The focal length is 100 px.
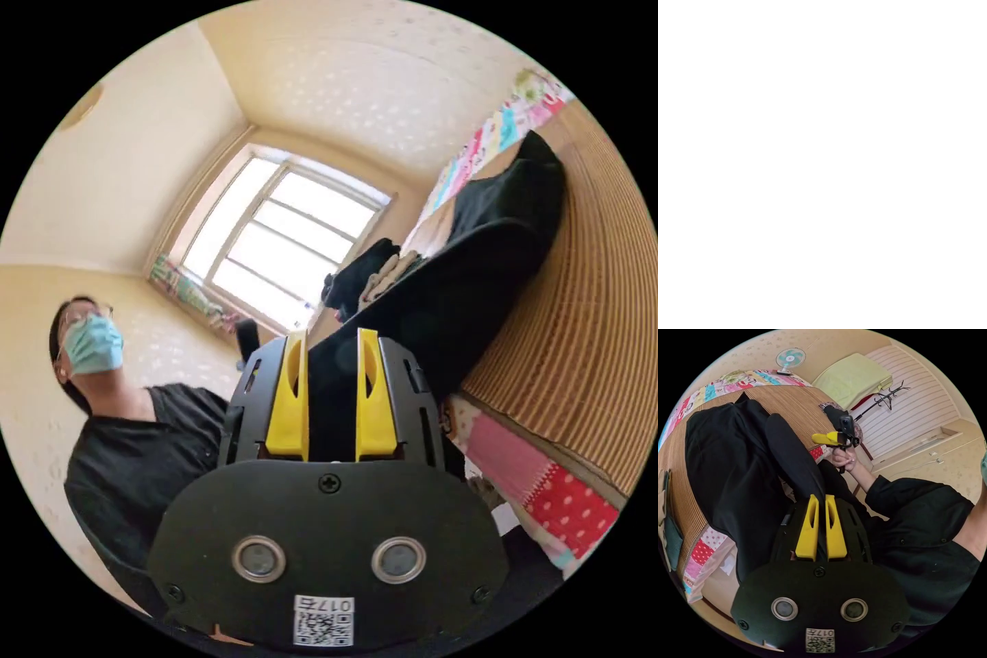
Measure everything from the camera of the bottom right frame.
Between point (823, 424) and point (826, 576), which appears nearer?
point (826, 576)

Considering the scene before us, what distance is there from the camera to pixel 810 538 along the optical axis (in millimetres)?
71

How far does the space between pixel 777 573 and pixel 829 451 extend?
627 mm

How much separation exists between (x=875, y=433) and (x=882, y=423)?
1.033ft

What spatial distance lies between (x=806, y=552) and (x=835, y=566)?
0.023 meters

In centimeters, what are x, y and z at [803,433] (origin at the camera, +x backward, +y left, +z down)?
(-47.4, 12.1, -36.0)

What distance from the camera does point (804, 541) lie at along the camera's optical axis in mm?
69

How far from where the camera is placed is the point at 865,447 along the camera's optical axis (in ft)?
7.273

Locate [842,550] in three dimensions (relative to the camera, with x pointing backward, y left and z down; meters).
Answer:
(-0.064, -0.013, 0.039)

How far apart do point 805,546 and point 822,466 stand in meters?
0.489

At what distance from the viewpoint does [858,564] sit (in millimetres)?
49

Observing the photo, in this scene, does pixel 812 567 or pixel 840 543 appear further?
pixel 840 543

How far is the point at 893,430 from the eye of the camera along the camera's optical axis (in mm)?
1508

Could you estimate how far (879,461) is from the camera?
212.7 cm

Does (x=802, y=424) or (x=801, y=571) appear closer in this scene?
(x=801, y=571)

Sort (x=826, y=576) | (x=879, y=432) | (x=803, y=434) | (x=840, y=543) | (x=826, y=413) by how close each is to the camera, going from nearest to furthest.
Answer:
(x=826, y=576), (x=840, y=543), (x=803, y=434), (x=826, y=413), (x=879, y=432)

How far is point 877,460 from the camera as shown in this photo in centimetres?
219.8

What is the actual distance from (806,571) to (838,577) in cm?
1.9

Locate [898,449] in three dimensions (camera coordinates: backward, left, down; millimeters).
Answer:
(-1702, -1712, -1116)

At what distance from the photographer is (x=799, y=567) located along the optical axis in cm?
4.7

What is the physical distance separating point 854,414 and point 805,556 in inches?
106.07

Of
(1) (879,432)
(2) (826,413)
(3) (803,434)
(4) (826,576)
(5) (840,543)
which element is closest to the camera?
(4) (826,576)

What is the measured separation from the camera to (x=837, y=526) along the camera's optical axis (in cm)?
8.1
